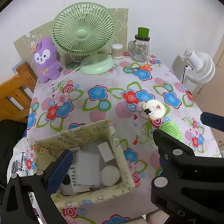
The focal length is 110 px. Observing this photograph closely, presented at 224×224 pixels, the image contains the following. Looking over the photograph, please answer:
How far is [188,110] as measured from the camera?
332 mm

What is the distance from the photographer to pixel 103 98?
37.2 centimetres

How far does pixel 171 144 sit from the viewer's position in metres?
0.073

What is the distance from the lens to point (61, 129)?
1.031 ft

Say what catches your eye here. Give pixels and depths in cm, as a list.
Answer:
- box (114, 138): 19.8 cm

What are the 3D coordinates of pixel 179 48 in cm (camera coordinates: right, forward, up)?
(52.2, 59.5, 51.7)

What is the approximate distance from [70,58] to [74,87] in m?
0.224

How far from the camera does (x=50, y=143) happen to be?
8.41 inches

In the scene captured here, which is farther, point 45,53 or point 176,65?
point 176,65

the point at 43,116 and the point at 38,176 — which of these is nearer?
the point at 38,176

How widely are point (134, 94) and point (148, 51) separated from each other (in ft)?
1.352

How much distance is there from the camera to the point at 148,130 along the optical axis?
301mm

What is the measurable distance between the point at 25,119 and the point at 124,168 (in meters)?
0.890

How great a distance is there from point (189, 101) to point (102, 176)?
1.381 feet

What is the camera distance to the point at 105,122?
0.220 m

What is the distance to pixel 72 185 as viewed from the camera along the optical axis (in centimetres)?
20.0

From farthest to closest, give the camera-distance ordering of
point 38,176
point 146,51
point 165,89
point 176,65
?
point 176,65
point 146,51
point 165,89
point 38,176

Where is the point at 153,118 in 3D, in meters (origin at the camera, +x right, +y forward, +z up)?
(0.131, 0.313, -0.019)
